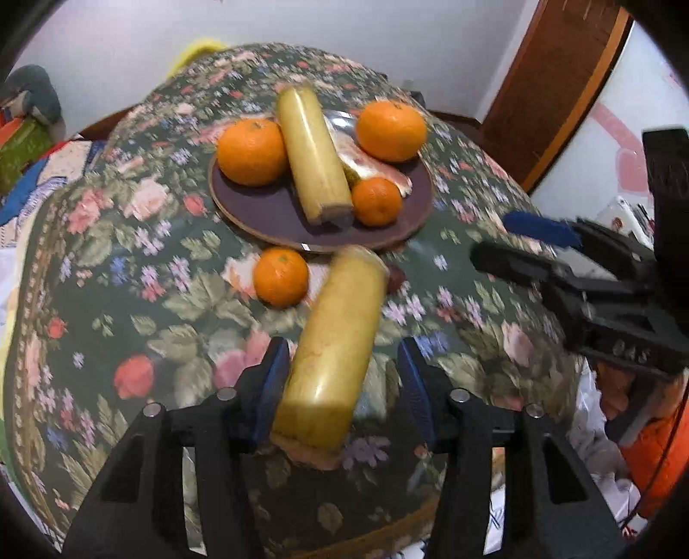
<question>Is the spot at (x=311, y=395) farther from the camera than the spot at (x=454, y=210)? Answer yes or no.</question>
<answer>no</answer>
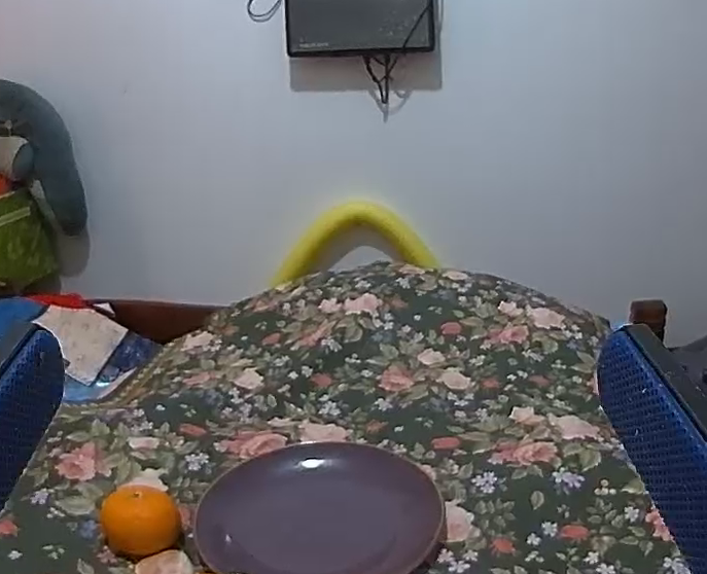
<question>Is the spot at (x=444, y=311) farther from the camera than the spot at (x=42, y=310)? Answer yes or no.</question>
<answer>no</answer>
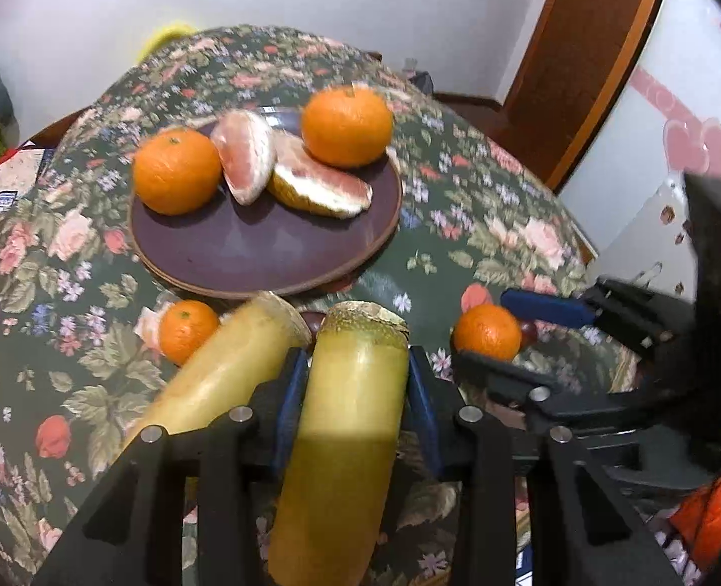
<question>Is the spot at (x=279, y=115) farther from the camera than the spot at (x=590, y=85)? Answer yes or no.</question>
<answer>no</answer>
